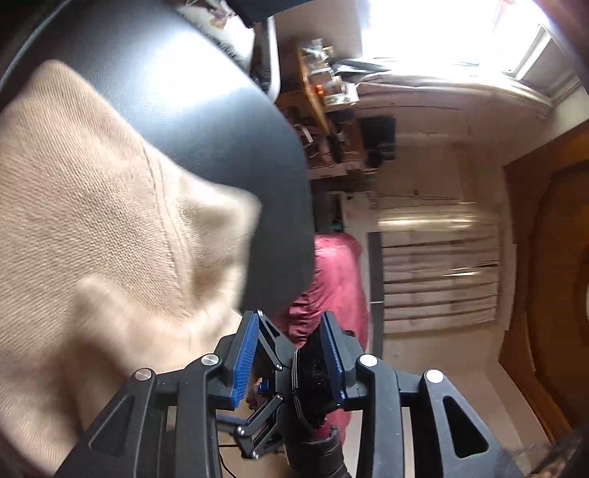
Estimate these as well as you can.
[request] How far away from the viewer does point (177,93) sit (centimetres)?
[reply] 25.5 cm or so.
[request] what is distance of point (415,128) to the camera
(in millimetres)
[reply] 2119 mm from the camera.
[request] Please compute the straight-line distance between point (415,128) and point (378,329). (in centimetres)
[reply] Best guess: 274.7 cm.
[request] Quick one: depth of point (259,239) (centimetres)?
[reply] I'd say 50.0 cm.
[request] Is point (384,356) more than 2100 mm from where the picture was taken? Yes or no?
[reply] Yes
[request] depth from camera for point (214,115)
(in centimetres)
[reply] I'd say 34.6 cm.
